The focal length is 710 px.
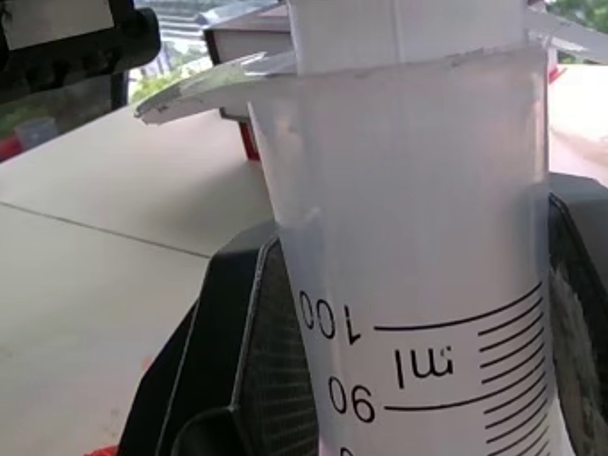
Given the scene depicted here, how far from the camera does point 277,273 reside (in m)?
0.085

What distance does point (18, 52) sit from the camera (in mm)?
105

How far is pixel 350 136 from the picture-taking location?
0.073m

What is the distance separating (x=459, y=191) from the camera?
75 millimetres

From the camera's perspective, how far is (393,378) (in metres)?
0.081

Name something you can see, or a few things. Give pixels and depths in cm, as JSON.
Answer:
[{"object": "syringe", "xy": [418, 305], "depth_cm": 7.8}]

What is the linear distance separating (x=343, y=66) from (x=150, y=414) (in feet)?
0.128

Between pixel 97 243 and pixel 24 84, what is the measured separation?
1.211 feet

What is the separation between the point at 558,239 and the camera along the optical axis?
7.8cm

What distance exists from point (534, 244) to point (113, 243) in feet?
1.347

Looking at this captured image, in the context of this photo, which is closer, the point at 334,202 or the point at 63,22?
the point at 334,202

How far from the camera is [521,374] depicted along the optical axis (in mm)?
82

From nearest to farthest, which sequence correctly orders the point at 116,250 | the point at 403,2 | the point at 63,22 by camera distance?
the point at 403,2 < the point at 63,22 < the point at 116,250

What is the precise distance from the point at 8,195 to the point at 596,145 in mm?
442

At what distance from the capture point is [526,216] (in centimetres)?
7.8

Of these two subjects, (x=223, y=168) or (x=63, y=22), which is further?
(x=223, y=168)

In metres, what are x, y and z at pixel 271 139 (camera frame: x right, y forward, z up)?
(-0.003, 0.078, 0.010)

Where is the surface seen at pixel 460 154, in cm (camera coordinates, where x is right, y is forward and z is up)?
(1.7, 7.3, 0.8)
